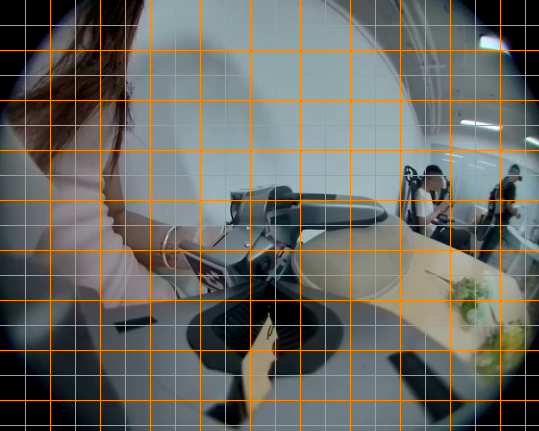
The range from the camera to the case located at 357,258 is 9.8cm.
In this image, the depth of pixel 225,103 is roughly 22.5cm.
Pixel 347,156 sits 44.2cm from the camera.
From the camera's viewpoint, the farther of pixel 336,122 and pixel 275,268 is pixel 336,122.
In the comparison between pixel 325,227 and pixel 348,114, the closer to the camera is pixel 325,227.
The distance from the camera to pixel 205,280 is 11.9cm.
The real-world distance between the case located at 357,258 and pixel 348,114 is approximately 59.1cm.
